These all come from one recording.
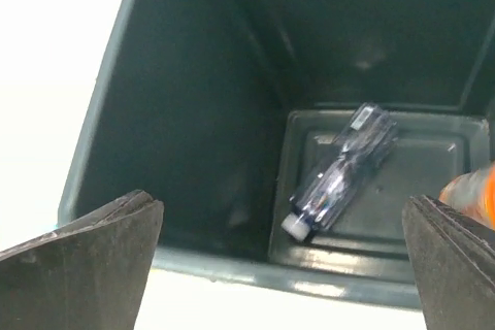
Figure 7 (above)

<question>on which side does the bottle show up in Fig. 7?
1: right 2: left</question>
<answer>1</answer>
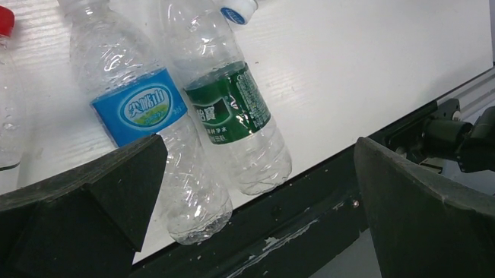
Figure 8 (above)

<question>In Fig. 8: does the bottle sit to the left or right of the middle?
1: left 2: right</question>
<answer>1</answer>
